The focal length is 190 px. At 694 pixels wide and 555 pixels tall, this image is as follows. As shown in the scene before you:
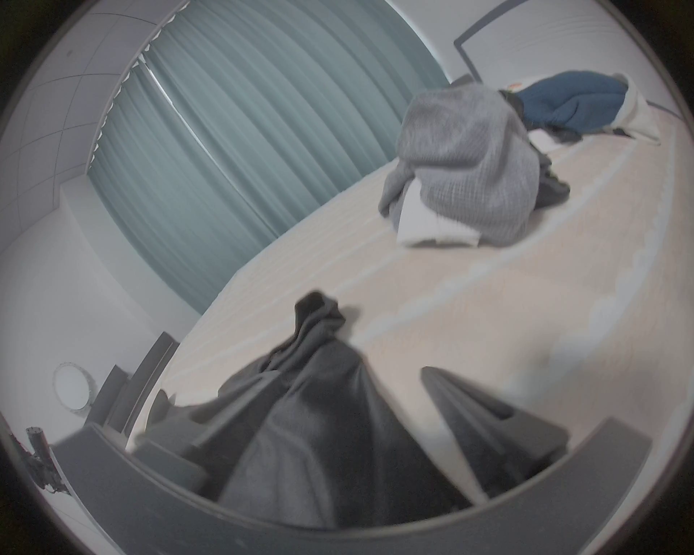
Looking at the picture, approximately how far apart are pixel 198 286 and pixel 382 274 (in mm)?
2299

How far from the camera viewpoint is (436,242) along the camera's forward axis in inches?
6.29

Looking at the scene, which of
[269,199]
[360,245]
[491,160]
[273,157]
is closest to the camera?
[491,160]

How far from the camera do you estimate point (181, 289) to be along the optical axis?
1780 mm

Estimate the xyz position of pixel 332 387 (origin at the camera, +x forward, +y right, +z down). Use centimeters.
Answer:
(9.3, -0.7, 6.0)

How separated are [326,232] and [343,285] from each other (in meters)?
0.259

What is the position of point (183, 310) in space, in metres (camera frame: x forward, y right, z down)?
(1.829, -1.998, 0.404)

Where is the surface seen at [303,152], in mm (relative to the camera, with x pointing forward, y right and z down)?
(1087, -288, -835)

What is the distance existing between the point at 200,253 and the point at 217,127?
44.43 inches

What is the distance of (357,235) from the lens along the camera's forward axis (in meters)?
0.296

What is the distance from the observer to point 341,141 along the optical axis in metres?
1.054

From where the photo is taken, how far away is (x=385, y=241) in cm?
22.4

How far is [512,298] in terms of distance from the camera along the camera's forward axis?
8.3 cm

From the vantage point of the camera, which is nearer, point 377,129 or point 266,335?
point 266,335

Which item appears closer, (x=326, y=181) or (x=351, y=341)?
(x=351, y=341)

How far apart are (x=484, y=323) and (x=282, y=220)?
1.459m

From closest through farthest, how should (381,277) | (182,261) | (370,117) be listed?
1. (381,277)
2. (370,117)
3. (182,261)

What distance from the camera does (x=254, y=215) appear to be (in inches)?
52.06

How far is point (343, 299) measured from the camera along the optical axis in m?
0.185

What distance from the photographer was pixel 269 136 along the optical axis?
3.324 ft

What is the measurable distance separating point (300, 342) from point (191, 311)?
266.0 centimetres

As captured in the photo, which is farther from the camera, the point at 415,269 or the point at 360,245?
the point at 360,245

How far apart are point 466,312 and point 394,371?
5.4cm
